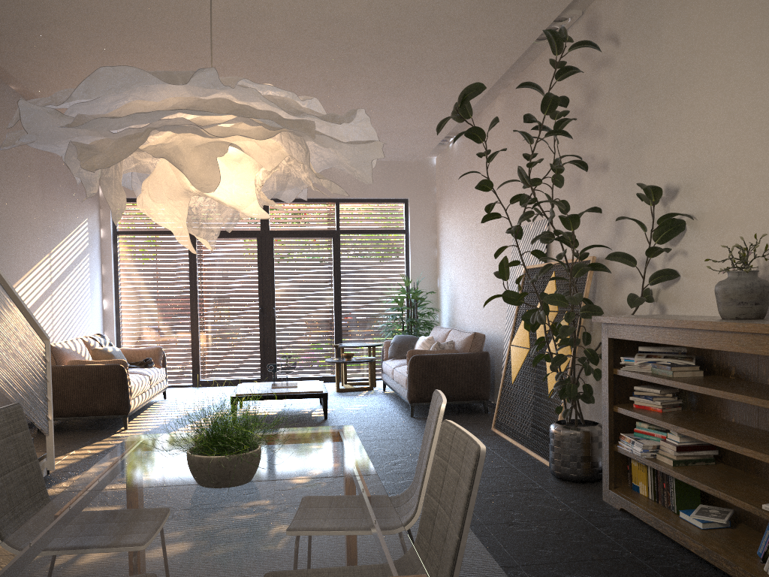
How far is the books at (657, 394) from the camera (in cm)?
399.1
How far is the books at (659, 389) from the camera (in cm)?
398.4
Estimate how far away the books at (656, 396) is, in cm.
399.8
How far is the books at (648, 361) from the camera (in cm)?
397.0
